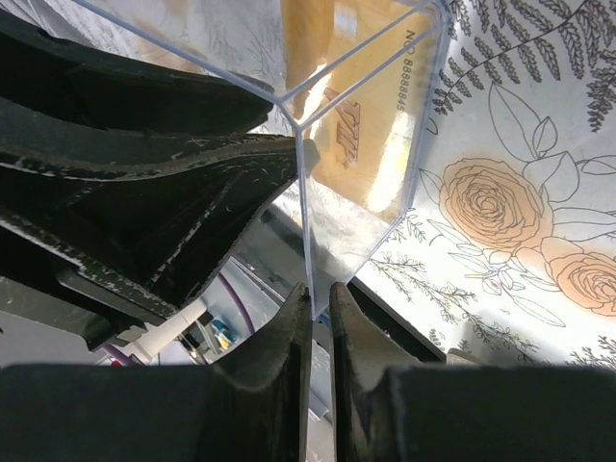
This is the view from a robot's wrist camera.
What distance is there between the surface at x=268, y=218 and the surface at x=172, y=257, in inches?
Around 6.3 inches.
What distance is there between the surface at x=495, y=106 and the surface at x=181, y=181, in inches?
Around 3.7 inches.
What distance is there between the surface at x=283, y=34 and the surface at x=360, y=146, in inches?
Around 2.1 inches.
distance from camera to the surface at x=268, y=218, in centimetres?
Around 29.3 centimetres.
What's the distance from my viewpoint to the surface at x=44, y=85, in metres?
Around 0.126 metres.
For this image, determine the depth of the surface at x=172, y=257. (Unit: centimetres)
Around 13.6 centimetres.
